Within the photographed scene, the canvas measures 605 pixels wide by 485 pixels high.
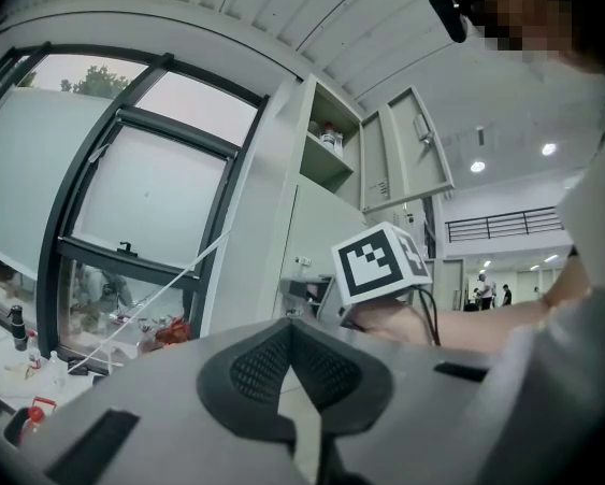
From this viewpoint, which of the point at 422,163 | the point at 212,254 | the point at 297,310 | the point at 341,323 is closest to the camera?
the point at 341,323

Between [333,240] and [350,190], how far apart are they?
0.27 meters

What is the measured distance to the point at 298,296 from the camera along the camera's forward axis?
22.0 cm

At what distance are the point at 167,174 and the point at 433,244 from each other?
242.47 inches

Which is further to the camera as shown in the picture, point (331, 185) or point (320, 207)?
point (331, 185)

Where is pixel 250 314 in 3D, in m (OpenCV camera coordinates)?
(-0.092, 0.132, 0.274)

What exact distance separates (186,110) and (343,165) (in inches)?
47.14

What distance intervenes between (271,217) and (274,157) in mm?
215

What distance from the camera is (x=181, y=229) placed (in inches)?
30.32

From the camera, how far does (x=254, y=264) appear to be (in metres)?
0.32

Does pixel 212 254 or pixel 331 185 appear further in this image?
pixel 212 254

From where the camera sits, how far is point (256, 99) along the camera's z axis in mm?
1106

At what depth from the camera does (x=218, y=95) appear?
943mm

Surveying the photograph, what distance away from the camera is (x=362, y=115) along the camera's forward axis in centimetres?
136.3

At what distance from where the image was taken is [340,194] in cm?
60.9

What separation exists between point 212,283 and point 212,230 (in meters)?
0.30

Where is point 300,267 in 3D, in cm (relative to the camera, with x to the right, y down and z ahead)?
(-0.4, 4.9, 31.7)

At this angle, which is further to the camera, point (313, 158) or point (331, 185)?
point (331, 185)

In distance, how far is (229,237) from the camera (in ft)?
1.99

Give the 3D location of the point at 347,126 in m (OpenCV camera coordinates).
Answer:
(0.204, -0.502, 0.610)

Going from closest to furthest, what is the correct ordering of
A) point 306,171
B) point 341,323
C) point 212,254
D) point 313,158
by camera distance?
point 341,323
point 313,158
point 306,171
point 212,254

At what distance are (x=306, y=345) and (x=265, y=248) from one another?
0.22 meters

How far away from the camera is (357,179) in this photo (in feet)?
1.79
